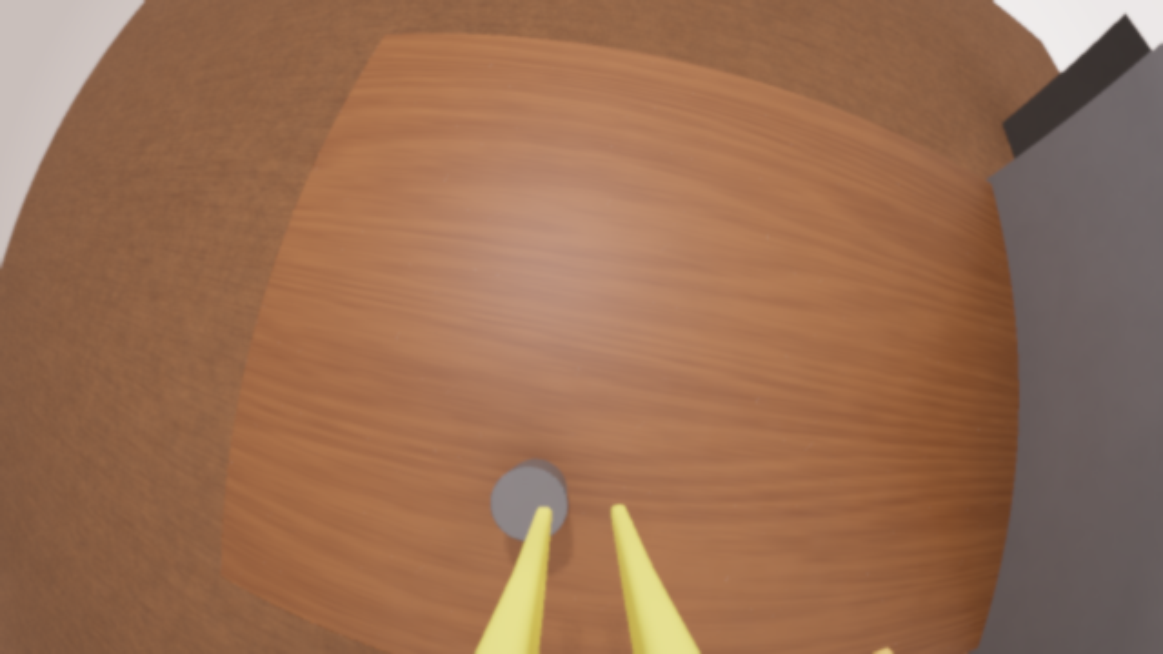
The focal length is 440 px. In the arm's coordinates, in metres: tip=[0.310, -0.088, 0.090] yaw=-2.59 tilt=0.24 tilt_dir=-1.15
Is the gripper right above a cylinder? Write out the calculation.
Cylinder: pixel (527, 496)
Going straight down, the gripper lands at: (572, 468)
Offset right in the picture ≈ -0.029 m
Offset up in the picture ≈ -0.010 m
Picture right, in the arm's axes = (cos(yaw), sin(yaw)) = (cos(-2.59), sin(-2.59)) = (-0.852, -0.524)
Picture up, in the arm's axes = (-sin(yaw), cos(yaw)) = (0.524, -0.852)
Move = offset right × picture right + offset up × picture up = -0.029 × (-0.852, -0.524) + (-0.010) × (0.524, -0.852) = (0.019, 0.024) m
Target = tip + move = (0.310, -0.088) + (0.019, 0.024) = (0.329, -0.064) m
Length of the move = √(0.019² + 0.024²) = 0.031 m
Lined up (within 0.02 m)? 0.031 ≥ 0.02, so no
